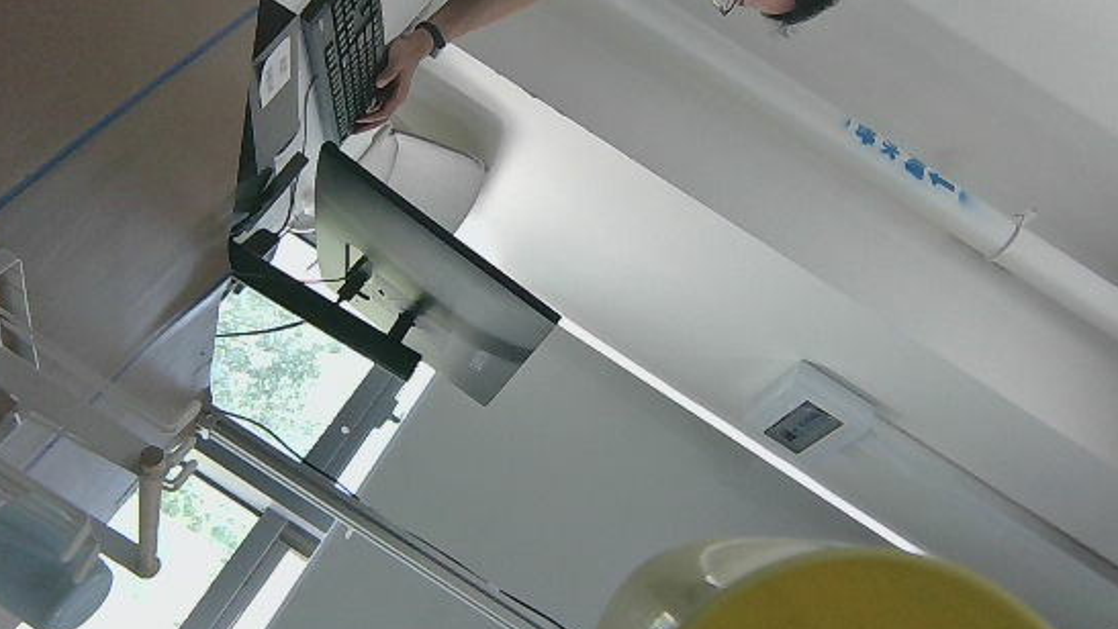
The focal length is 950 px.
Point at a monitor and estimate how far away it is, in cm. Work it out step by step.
Position in the image: (440, 301)
Opposite edges: (315, 208), (523, 363)
Span in the image = sqrt((523 - 315)**2 + (363 - 208)**2) = 259 px
Physical span ~ 31.5 cm
Depth = focal length * physical span / span in the image = 950 * 31.5 / 259 = 115.5 cm
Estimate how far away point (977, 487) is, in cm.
260.1
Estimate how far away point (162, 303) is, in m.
0.95
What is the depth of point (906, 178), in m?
2.44
